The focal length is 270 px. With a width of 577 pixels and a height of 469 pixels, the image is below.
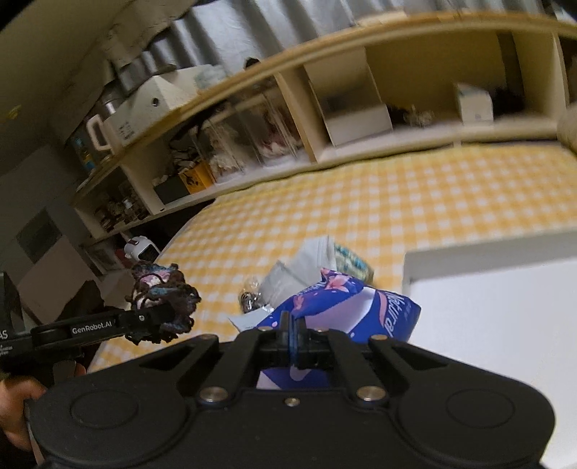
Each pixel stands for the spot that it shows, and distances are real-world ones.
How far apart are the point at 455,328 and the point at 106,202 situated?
63.87 inches

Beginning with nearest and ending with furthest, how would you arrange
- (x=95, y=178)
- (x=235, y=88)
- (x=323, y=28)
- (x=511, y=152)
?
(x=511, y=152) → (x=235, y=88) → (x=323, y=28) → (x=95, y=178)

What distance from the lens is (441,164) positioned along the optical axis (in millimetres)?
464

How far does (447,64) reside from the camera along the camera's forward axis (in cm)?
53.4

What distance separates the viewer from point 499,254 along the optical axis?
0.851 ft

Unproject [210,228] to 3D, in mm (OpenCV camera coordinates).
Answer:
(-206, -54, 637)

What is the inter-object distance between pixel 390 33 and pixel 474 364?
1.880 feet

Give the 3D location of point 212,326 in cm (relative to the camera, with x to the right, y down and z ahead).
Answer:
(-13.1, 12.1, 40.5)

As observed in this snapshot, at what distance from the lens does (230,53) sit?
737mm

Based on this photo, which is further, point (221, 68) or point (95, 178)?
point (95, 178)

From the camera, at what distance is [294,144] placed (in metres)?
0.69

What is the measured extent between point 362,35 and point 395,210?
0.37 m

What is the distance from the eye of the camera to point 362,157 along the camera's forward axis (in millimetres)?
595

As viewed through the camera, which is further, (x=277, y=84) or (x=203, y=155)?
(x=203, y=155)

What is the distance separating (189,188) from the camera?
0.89 meters

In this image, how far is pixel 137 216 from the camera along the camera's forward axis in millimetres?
1003

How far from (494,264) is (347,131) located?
0.51 metres

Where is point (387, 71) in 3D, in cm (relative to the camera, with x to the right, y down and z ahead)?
(26.7, -51.3, 60.8)

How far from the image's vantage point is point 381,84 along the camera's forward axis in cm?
64.1

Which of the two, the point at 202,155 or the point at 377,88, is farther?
the point at 202,155

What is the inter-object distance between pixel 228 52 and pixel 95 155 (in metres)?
0.84

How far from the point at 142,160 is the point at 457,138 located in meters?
1.05

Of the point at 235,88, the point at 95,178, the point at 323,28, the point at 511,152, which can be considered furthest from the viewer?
the point at 95,178
